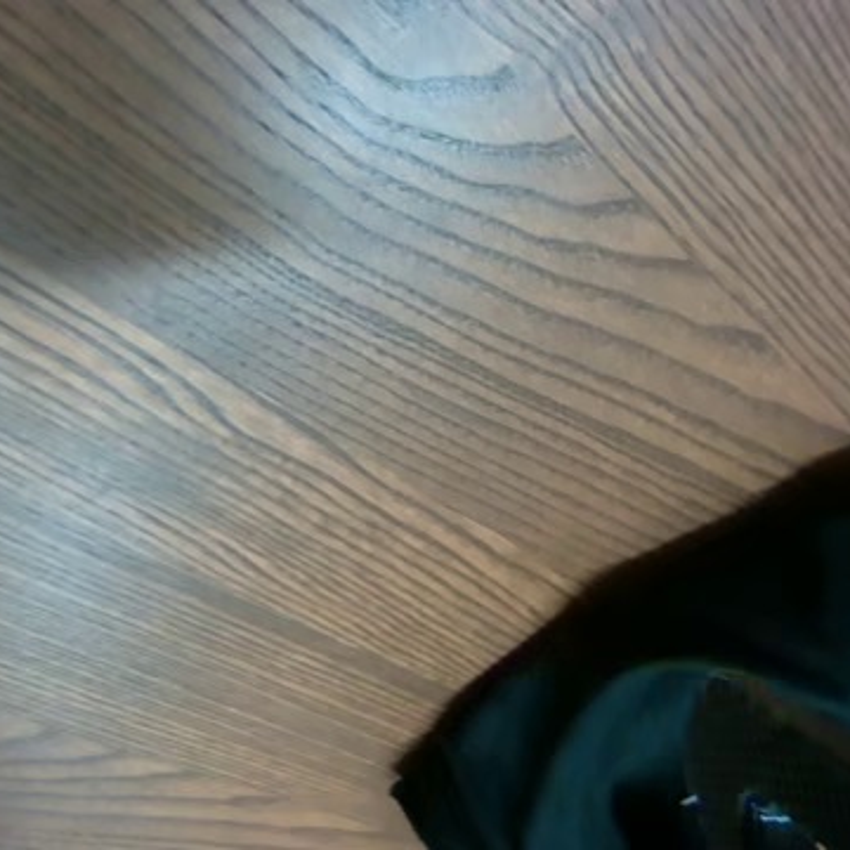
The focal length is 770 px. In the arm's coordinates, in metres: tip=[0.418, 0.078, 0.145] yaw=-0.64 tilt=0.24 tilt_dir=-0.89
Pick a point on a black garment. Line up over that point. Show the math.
Black garment: pixel (834, 593)
Spot straight below the gripper: (210, 290)
Gap right in the picture ≈ 0.247 m
Gap up in the picture ≈ -0.138 m
Picture right, in the arm's axes = (cos(yaw), sin(yaw)) = (cos(-0.64), sin(-0.64)) = (0.802, -0.597)
Picture up, in the arm's axes = (-sin(yaw), cos(yaw)) = (0.597, 0.802)
Move = gap right × picture right + gap up × picture up = 0.247 × (0.802, -0.597) + (-0.138) × (0.597, 0.802) = (0.116, -0.258) m
Goal = tip + move = (0.418, 0.078) + (0.116, -0.258) = (0.534, -0.180) m
Distance to move = √(0.116² + (-0.258)²) = 0.283 m
Lined up to begin with (within 0.02 m)? 0.283 ≥ 0.02, so no
